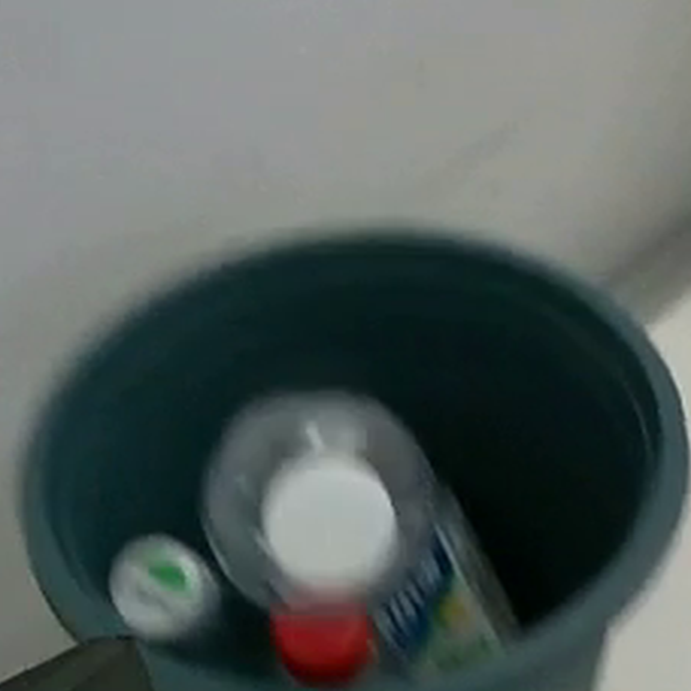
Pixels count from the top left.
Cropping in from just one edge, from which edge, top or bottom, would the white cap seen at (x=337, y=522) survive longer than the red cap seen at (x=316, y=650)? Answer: bottom
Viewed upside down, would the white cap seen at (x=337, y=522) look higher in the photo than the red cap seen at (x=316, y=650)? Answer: no
